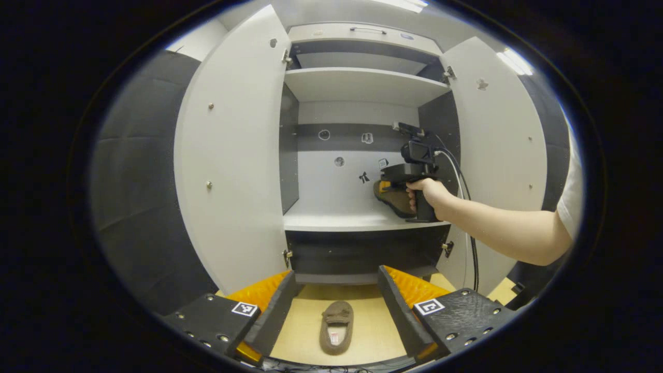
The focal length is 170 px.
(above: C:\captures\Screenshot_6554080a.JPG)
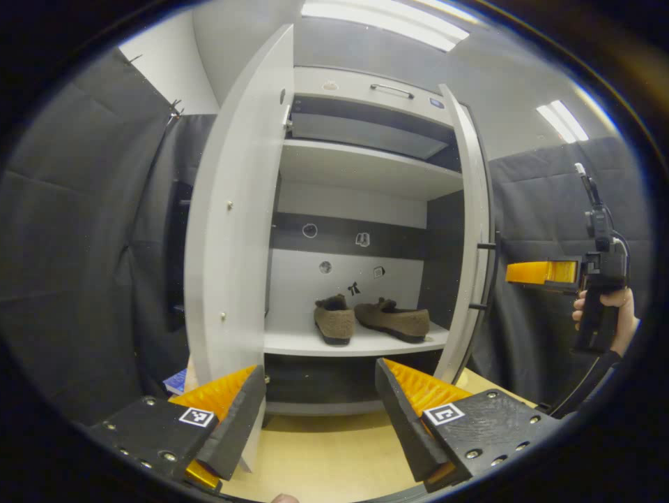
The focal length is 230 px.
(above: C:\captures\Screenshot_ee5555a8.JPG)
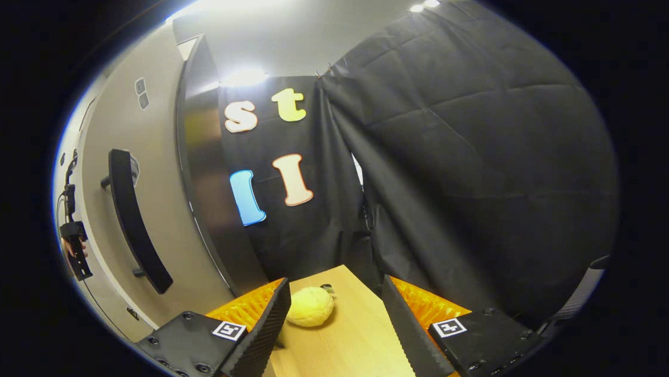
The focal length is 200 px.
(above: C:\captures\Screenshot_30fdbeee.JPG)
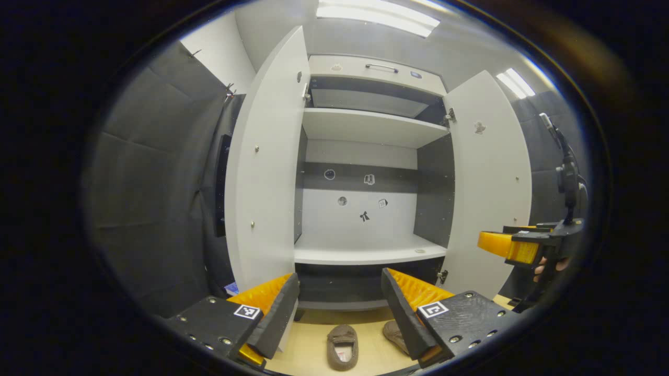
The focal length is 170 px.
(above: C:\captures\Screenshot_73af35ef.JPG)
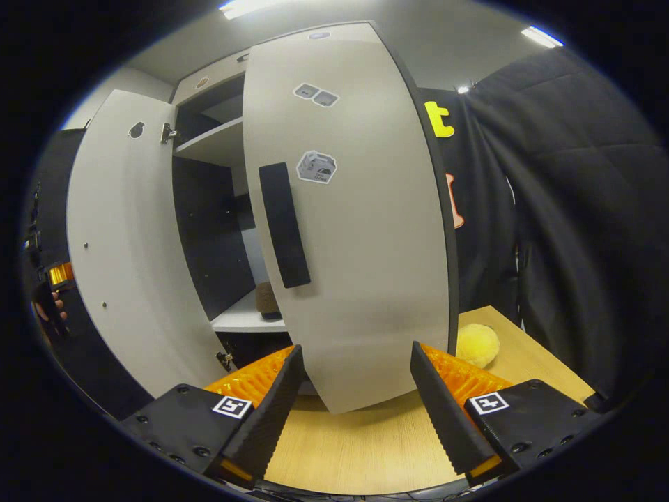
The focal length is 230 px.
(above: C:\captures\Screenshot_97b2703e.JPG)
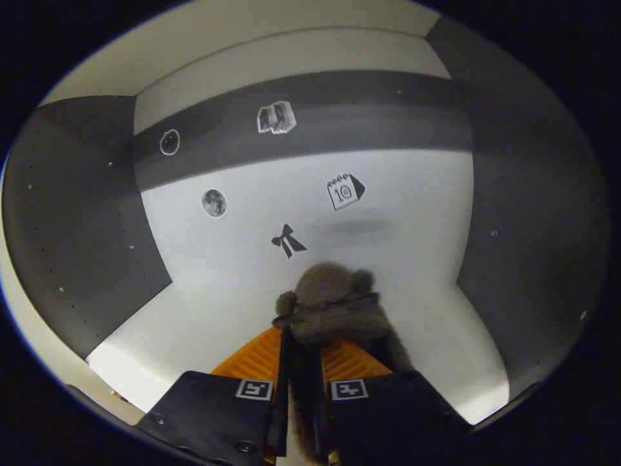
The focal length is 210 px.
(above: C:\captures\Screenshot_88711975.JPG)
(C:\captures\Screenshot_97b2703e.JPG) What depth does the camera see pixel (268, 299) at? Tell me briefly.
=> Close to 40.7 cm.
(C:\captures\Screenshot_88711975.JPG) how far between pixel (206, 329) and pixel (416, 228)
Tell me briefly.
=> Somewhere around 30.3 cm.
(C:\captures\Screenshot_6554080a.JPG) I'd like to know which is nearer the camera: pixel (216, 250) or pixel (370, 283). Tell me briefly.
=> Pixel (216, 250) is closest.
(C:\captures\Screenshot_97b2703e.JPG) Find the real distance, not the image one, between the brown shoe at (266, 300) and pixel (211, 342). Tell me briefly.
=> It's about 19.1 cm.
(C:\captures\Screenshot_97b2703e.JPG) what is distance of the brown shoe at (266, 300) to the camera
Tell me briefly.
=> I'd say 40.7 cm.
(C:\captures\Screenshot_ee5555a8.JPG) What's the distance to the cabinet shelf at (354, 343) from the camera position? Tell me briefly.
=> About 45.0 cm.
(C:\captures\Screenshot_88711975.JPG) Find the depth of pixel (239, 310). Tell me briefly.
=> 25.2 cm or so.
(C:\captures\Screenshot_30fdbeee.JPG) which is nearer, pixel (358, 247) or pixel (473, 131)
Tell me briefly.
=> Pixel (473, 131) is nearer.
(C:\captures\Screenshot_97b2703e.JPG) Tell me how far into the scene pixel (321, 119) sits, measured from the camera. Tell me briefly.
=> Maybe 23.7 cm.
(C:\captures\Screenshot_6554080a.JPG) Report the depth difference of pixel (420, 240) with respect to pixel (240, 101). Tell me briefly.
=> It's 38.3 cm farther away.
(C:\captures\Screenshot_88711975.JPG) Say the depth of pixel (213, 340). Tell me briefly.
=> That's 19.4 cm.
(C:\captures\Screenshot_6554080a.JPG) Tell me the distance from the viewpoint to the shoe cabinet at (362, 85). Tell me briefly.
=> 42.0 cm or so.
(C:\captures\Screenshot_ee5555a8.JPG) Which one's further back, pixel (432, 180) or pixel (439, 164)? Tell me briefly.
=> Pixel (439, 164) sits farther back.
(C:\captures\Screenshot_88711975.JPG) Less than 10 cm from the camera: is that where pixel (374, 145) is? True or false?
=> false
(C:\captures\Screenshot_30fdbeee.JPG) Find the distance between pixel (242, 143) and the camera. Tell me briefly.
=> Around 92.4 cm.
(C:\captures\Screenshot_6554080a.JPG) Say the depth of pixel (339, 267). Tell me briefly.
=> That's 46.4 cm.
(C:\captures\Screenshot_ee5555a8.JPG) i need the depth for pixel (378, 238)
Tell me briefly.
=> It's 68.0 cm away.
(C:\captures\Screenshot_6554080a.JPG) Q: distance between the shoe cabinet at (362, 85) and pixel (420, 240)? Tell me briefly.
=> Roughly 66.0 cm.
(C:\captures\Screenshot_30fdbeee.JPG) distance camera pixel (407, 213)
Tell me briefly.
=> Depth: 74.8 cm.
